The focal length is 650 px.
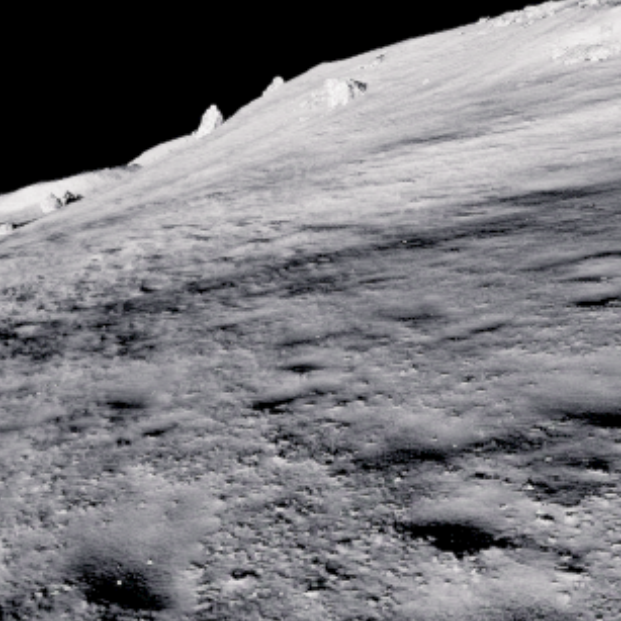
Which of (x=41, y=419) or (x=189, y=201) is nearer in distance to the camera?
(x=41, y=419)

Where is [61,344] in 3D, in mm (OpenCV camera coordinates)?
(-5195, 717, 12999)

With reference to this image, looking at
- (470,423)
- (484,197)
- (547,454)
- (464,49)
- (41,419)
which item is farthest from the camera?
(464,49)

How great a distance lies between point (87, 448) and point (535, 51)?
42149 millimetres

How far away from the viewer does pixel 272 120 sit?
62006 millimetres

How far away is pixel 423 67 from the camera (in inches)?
2171

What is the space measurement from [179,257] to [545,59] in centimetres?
2909

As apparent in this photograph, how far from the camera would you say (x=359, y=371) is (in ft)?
25.2

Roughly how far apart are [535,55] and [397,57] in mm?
23155

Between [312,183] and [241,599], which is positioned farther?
[312,183]

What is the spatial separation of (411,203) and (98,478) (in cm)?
1512

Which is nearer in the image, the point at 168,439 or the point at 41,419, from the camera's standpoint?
the point at 168,439

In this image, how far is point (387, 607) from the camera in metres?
3.80

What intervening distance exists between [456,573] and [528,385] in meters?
2.75

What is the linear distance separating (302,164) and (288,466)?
3192 centimetres

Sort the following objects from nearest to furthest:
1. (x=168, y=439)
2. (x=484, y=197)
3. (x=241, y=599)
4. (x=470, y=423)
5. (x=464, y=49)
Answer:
1. (x=241, y=599)
2. (x=470, y=423)
3. (x=168, y=439)
4. (x=484, y=197)
5. (x=464, y=49)

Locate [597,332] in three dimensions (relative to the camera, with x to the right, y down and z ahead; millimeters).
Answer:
(3019, 248, 7190)

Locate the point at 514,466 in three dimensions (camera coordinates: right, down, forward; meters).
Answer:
(1.52, 1.18, 5.00)

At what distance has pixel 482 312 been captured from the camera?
8.74 metres

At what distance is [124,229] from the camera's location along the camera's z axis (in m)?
33.0

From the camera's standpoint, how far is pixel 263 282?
14305mm

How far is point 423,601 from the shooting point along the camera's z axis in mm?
3793

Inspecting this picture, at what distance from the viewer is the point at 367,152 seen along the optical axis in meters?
33.0
